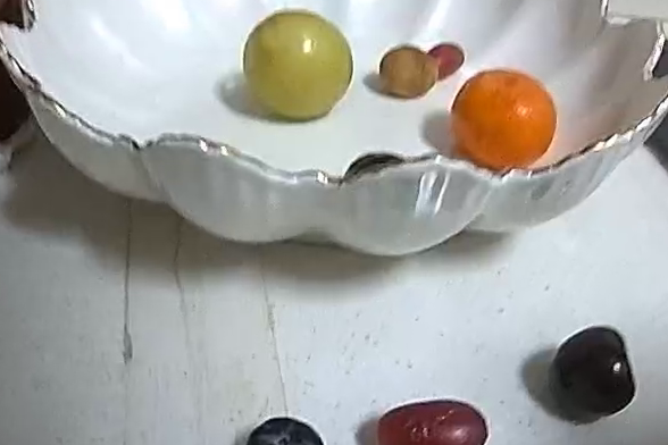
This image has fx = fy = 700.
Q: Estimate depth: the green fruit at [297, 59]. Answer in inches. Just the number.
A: 11.1
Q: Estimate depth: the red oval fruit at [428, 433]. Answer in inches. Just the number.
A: 7.4
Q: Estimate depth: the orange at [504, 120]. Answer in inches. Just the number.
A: 10.2
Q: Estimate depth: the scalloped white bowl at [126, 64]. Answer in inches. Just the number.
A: 12.8
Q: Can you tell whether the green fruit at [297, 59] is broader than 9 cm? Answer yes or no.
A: no
